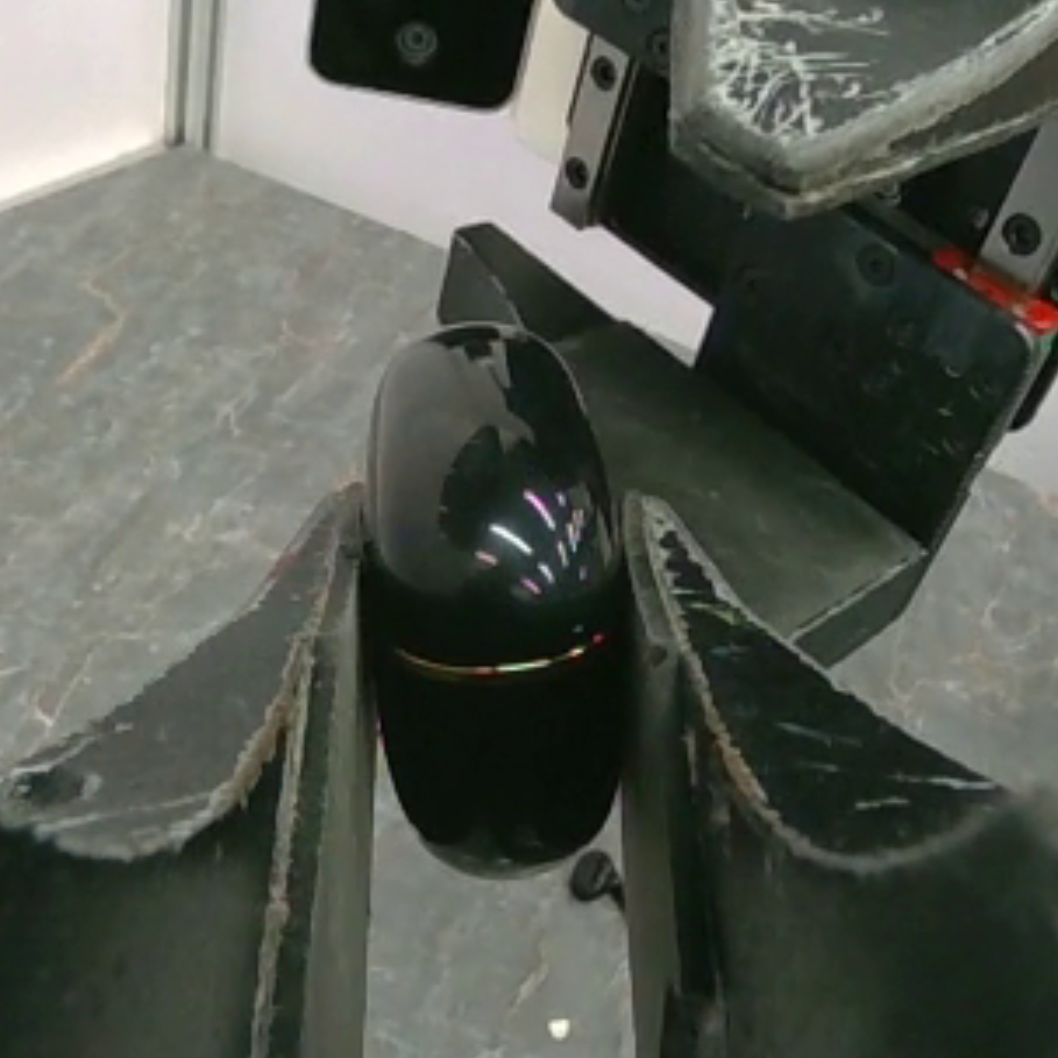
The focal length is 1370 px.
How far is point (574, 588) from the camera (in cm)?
12.0
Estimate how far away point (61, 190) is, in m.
0.90
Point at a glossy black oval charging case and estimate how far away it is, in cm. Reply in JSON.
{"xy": [487, 640], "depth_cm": 11.6}
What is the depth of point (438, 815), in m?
0.13
